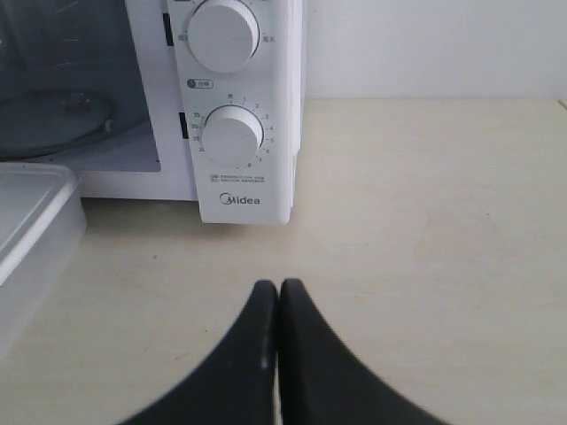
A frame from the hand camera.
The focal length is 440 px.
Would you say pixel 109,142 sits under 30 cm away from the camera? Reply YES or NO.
NO
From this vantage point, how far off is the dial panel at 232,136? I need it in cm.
32.6 cm
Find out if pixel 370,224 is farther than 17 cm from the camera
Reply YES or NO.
YES
